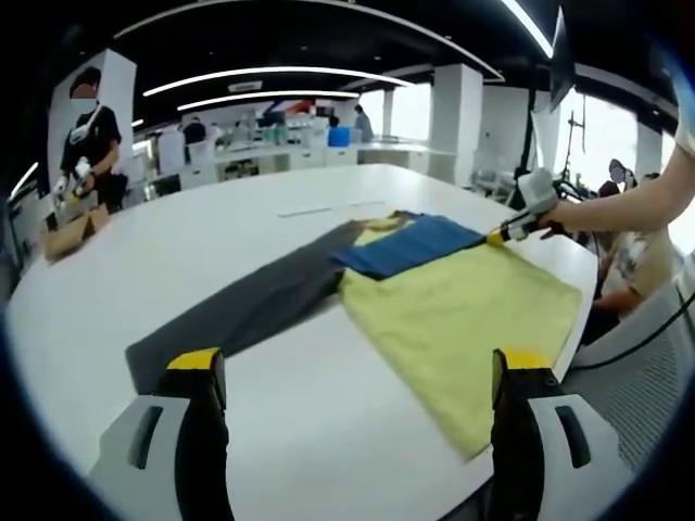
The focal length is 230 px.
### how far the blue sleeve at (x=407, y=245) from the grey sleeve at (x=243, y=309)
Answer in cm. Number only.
28

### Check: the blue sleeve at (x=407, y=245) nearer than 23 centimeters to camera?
No.

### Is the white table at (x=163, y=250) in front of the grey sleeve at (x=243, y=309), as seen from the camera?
No.

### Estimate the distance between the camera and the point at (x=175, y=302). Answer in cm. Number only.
25

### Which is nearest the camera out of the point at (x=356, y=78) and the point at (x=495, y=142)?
point at (x=495, y=142)

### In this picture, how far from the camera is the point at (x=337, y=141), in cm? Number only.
249

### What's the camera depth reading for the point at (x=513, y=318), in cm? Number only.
25

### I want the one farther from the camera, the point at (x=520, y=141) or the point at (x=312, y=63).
point at (x=312, y=63)

